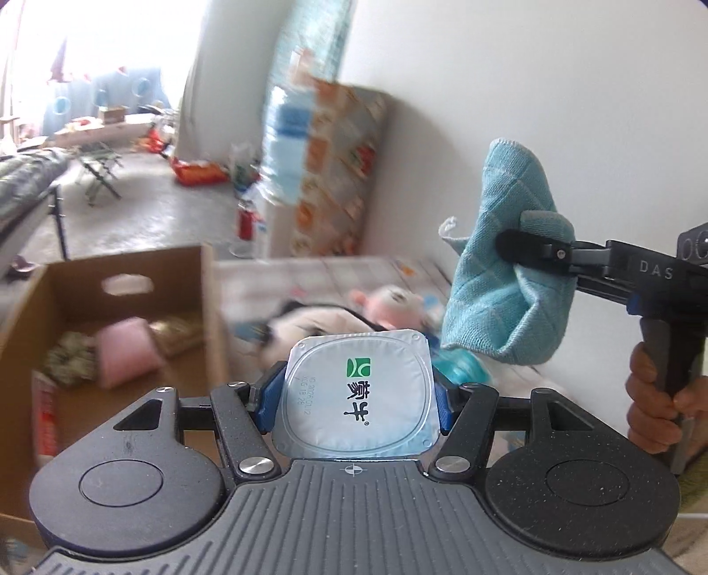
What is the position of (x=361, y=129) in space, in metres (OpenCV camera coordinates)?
(0.011, -0.421, 0.792)

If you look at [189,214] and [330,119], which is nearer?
[330,119]

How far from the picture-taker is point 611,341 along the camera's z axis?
0.395m

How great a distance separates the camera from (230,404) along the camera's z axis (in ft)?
0.288

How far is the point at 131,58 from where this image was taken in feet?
7.340

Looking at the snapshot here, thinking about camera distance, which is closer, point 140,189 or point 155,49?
point 140,189

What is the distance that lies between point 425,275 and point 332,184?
1.206 feet

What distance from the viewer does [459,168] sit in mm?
667

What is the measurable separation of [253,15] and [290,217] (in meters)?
1.973

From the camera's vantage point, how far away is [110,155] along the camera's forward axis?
1666 millimetres

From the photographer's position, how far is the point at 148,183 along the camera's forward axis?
2.000 metres

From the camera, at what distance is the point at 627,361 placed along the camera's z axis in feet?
1.205

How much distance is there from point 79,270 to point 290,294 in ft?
1.170

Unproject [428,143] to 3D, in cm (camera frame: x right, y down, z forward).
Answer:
(17.5, -36.7, 74.8)

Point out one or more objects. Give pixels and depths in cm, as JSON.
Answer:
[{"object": "pink cushion", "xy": [125, 353], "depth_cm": 34.5}, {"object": "white wall", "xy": [531, 110], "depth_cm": 47.9}, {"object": "tall patterned board", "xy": [340, 168], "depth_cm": 84.2}, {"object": "open cardboard box", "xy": [132, 283], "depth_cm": 42.0}, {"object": "pale patterned cover", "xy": [309, 274], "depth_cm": 62.6}, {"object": "yogurt cup", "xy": [356, 390], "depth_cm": 12.0}]

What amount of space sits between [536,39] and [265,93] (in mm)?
2203

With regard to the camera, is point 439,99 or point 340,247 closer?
point 439,99

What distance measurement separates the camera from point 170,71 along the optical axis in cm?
254.6
